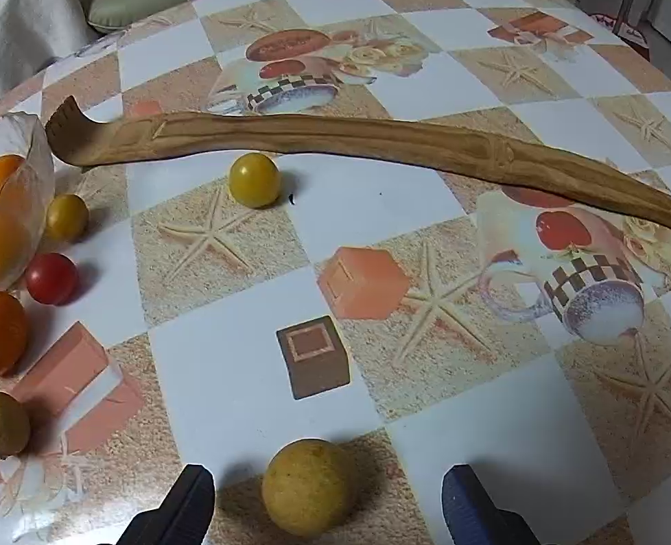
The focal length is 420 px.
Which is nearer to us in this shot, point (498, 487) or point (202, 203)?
Point (498, 487).

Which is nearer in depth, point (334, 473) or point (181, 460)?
Point (334, 473).

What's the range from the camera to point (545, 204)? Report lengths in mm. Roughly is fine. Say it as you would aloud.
One hundred sixty-nine millimetres.

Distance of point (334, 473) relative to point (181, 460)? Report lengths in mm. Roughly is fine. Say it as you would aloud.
Fifty-six millimetres.

